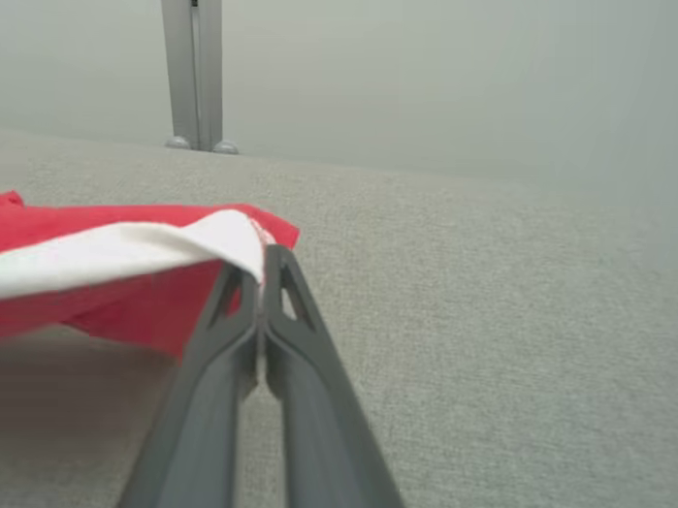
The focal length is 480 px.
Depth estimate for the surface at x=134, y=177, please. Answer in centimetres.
Approximately 32.9 cm.
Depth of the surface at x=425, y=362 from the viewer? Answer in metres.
Approximately 0.235 m.
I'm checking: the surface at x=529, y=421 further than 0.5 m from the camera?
Nope.
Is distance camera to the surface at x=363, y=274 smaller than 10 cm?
Nope.
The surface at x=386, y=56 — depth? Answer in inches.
Approximately 24.3 in.
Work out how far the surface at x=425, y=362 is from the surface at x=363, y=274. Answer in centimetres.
Approximately 6.1 cm.
